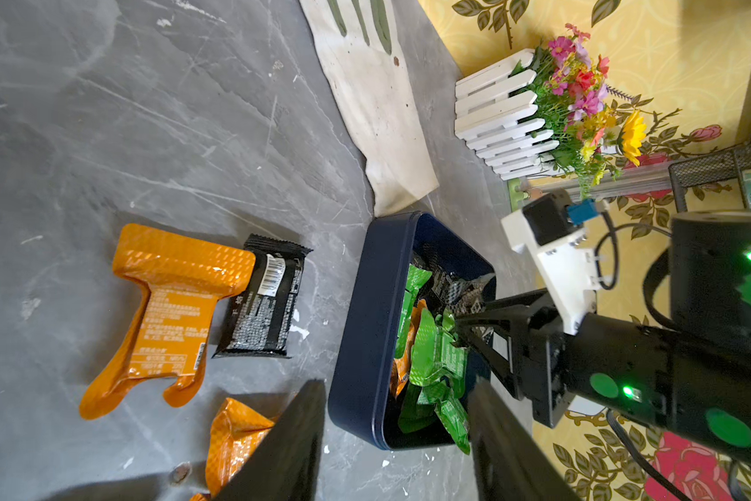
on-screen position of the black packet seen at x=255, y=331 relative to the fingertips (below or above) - Above.
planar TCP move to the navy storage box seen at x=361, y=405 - 2.3 centimetres left / 12.6 centimetres down.
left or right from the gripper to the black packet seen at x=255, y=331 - Left.
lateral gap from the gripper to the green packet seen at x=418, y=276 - 2.7 centimetres right.
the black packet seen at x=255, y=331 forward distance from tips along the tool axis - 8.3 centimetres.
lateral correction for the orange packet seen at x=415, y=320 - Right.
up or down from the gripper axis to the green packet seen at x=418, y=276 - Down.
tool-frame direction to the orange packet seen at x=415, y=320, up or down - Down.
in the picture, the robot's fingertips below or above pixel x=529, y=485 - Above.
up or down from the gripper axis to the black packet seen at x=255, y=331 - Down.
